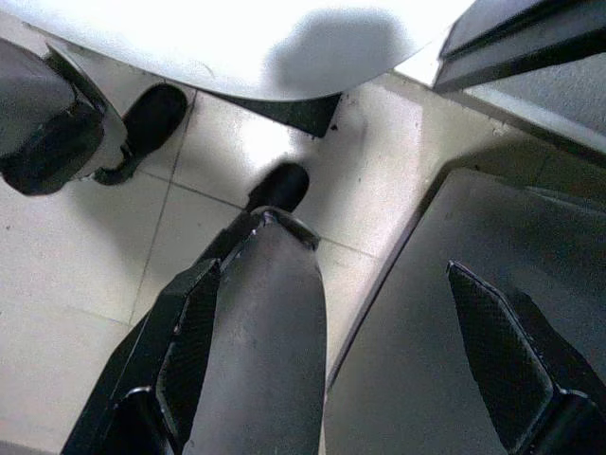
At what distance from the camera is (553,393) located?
67mm

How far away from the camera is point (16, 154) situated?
0.277m

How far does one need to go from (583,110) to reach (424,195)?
0.776 feet

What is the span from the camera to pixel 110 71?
0.581m

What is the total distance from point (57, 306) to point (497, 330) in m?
0.772

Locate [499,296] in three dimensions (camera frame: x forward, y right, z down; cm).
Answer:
(8.7, 4.5, 1.7)

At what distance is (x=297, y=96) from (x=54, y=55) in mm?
220

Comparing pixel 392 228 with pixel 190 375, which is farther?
pixel 392 228

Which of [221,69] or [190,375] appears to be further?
[221,69]

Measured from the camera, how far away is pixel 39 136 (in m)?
0.279

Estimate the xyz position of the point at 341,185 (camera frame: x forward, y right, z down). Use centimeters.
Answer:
(62.9, 6.2, -6.2)

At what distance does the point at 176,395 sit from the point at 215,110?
575 mm

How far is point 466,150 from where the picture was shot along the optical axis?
2.014 ft

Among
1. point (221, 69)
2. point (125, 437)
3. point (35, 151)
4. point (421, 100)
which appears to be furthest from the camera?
point (421, 100)

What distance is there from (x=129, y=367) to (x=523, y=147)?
683mm

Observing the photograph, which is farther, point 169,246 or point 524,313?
point 169,246

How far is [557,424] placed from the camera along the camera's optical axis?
2.72 inches

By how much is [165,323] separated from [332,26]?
0.173m

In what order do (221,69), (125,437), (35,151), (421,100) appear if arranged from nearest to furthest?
(125,437) < (221,69) < (35,151) < (421,100)

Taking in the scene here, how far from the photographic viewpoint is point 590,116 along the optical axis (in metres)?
0.491

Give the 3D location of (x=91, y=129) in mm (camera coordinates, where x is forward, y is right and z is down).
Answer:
(308, -171, -75)

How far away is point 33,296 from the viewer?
671 millimetres

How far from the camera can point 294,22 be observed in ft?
0.629
